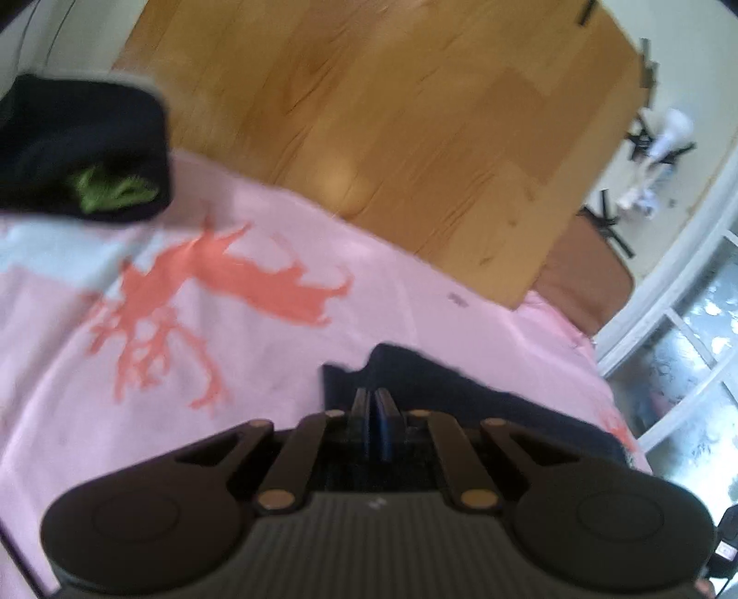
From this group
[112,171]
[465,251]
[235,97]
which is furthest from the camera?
[465,251]

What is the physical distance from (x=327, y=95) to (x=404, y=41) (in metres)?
0.131

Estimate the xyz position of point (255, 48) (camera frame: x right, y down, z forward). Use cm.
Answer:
(-16.1, -34.8, 32.1)

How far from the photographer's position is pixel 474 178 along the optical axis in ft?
1.577

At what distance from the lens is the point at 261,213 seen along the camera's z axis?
35.0cm

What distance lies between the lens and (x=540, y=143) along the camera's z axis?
1.482 ft

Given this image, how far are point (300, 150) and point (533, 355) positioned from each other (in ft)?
1.523

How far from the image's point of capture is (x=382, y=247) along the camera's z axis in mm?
475

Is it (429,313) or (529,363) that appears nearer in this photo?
(429,313)

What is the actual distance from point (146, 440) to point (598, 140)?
0.692 meters

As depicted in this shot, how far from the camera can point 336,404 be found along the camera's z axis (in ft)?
0.659

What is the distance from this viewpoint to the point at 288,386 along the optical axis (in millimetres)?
195

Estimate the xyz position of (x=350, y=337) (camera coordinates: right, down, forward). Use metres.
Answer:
(-0.022, 0.017, 0.268)

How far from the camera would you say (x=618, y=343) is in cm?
72.5

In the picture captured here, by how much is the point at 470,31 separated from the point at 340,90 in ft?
0.671

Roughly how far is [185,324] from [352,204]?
0.358 meters

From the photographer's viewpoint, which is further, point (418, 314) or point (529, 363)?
point (529, 363)

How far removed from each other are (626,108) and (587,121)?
0.358 feet

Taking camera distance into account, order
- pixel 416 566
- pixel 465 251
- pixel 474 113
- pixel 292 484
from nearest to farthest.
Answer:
pixel 416 566 → pixel 292 484 → pixel 474 113 → pixel 465 251

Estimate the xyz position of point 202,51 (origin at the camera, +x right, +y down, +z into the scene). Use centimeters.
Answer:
(-23.4, -34.9, 30.4)

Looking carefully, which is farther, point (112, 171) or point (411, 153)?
point (411, 153)

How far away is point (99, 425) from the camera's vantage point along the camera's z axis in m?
0.107

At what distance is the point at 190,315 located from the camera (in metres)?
0.188
